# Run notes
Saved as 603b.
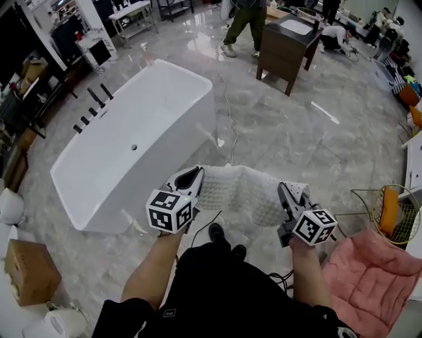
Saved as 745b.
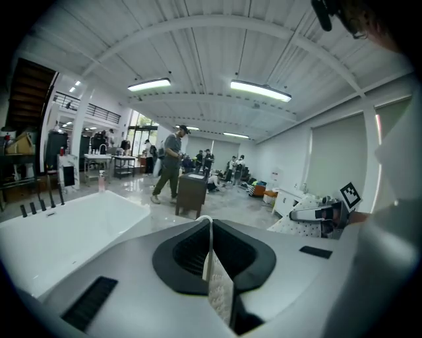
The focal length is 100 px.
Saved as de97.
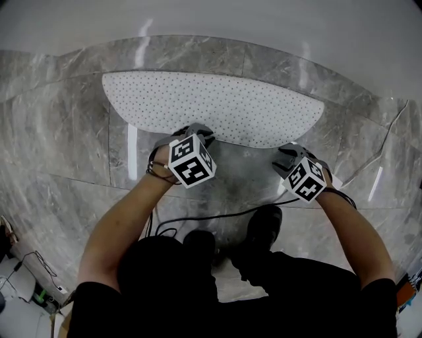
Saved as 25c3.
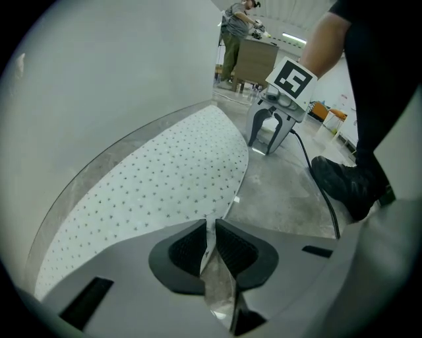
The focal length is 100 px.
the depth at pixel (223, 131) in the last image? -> I'd estimate 0.25 meters.
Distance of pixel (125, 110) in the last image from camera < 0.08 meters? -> No
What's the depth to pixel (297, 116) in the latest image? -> Around 0.15 meters.
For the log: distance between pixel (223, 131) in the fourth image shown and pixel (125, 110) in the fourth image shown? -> Close to 0.27 meters.
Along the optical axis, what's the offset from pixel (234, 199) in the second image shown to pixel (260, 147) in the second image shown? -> It's 1.49 meters farther away.
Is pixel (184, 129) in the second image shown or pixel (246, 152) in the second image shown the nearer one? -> That's pixel (184, 129) in the second image shown.
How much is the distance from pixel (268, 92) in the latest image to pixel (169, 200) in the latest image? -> Best guess: 0.26 meters.
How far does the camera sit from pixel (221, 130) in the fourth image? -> About 0.25 meters.
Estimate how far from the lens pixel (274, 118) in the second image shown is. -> 2.84 meters.
